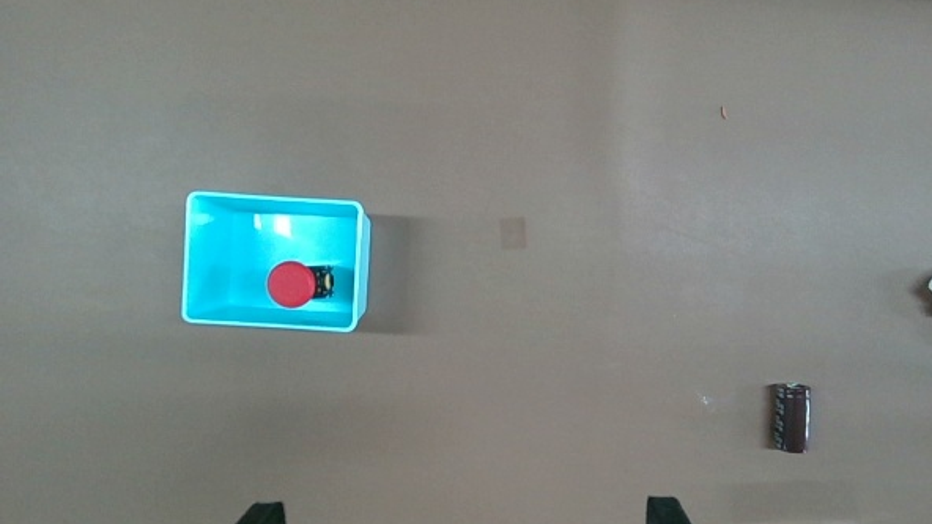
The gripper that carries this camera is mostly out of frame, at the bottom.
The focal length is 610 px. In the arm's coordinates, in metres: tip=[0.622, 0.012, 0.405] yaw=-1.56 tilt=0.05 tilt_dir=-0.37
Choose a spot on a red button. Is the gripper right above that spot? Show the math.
Red button: pixel (292, 280)
Spot straight below the gripper: (490, 332)
Gap right in the image ≈ -0.158 m
Gap up in the image ≈ 0.055 m
Image right, in the arm's axes = (cos(yaw), sin(yaw)) = (cos(-1.56), sin(-1.56)) = (0.011, -1.000)
Image up, in the arm's axes = (-sin(yaw), cos(yaw)) = (1.000, 0.011)
Move = gap right * image right + gap up * image up = -0.158 * (0.011, -1.000) + 0.055 * (1.000, 0.011) = (0.053, 0.159) m
New position = tip + move = (0.622, 0.012) + (0.053, 0.159) = (0.675, 0.171) m
Length of the move = sqrt(0.053^2 + 0.159^2) = 0.168 m
Lined up (within 0.02 m)? 0.168 >= 0.02, so no
